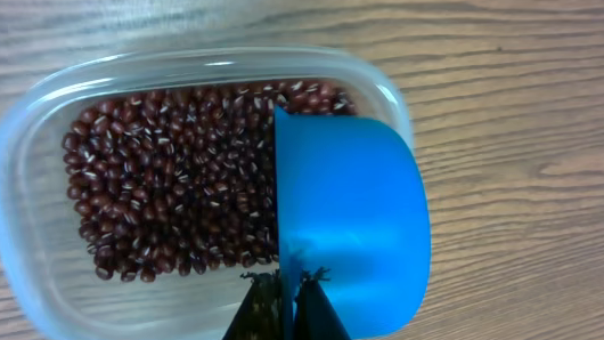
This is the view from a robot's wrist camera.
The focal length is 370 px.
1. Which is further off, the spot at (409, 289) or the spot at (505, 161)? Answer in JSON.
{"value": "spot at (505, 161)"}
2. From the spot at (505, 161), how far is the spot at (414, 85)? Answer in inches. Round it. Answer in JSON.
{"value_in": 4}
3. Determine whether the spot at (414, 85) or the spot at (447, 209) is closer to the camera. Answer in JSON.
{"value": "spot at (414, 85)"}
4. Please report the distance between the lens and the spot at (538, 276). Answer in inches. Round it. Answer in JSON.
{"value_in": 13}
